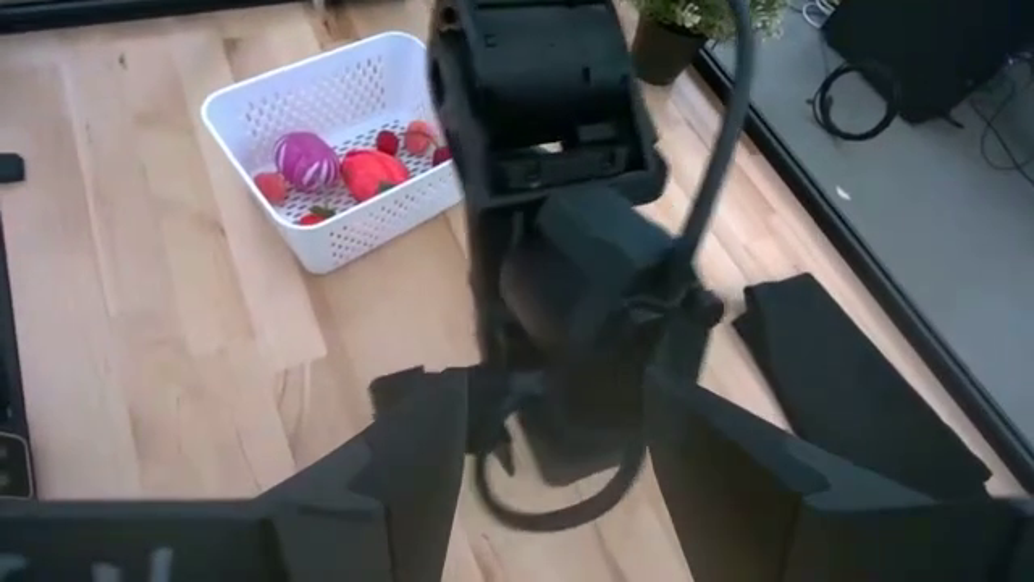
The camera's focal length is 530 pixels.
open gripper how much for the magenta ball? No need to be exact. 0.05m
distance from camera to the strawberry at x=385, y=143? No need to be exact. 0.49m
dist the strawberry at x=385, y=143 to the magenta ball at x=307, y=159? No need to be exact. 0.08m
